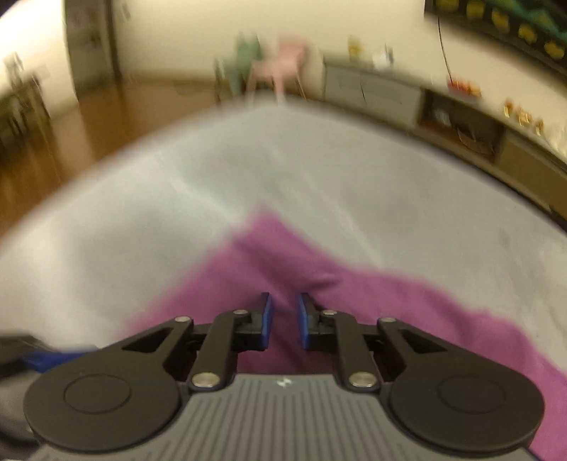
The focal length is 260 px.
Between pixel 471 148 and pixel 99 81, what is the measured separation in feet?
17.586

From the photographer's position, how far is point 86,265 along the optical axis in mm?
209

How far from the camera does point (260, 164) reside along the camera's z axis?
32.9cm

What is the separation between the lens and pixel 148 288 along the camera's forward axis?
198mm

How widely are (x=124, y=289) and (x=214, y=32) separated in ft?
9.594

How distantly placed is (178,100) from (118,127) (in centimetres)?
65.0

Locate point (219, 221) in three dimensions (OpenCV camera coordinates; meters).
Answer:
(-0.062, -0.019, 0.255)

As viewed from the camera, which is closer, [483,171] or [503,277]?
[503,277]

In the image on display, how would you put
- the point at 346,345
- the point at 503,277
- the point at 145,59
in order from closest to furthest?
the point at 346,345
the point at 503,277
the point at 145,59

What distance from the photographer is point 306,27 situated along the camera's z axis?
1.565m

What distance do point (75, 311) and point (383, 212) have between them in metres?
0.318

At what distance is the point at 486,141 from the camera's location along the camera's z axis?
1150mm

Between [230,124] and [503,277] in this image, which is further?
[230,124]

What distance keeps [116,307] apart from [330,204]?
0.228 meters

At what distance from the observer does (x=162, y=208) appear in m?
0.268

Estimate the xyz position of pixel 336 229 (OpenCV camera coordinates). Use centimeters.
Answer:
(5.0, -1.1, 25.0)

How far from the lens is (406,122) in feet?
4.160

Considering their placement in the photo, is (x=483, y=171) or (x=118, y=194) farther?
(x=483, y=171)

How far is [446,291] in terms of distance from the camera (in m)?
0.199

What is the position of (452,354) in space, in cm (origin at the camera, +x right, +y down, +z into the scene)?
(4.7, 3.2, 5.8)

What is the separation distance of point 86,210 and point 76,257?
0.268 feet

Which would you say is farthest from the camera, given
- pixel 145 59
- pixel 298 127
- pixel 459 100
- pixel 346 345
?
pixel 145 59

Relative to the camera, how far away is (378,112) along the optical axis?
1.348 metres
